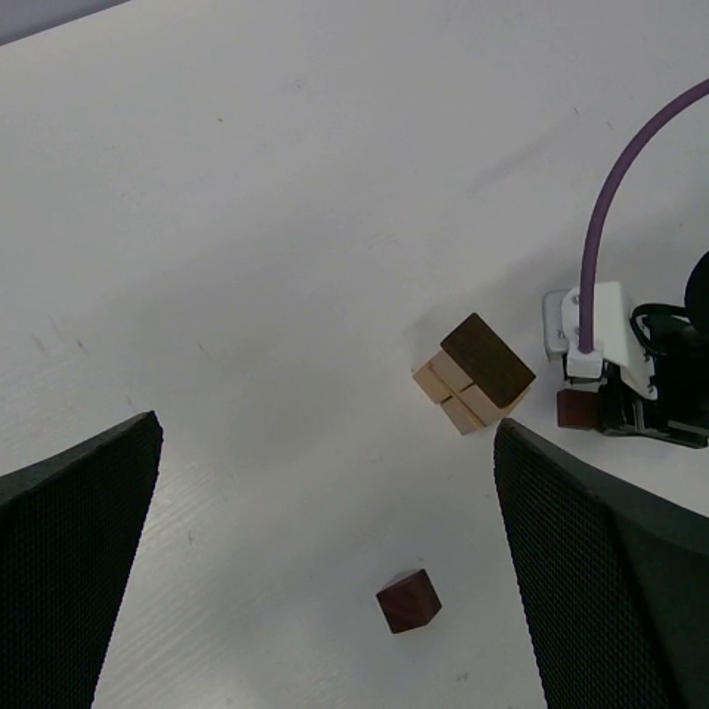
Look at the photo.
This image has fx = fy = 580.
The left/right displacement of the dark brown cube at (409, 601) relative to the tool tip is 5 centimeters to the right.
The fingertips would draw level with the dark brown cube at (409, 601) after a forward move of 4 centimeters.
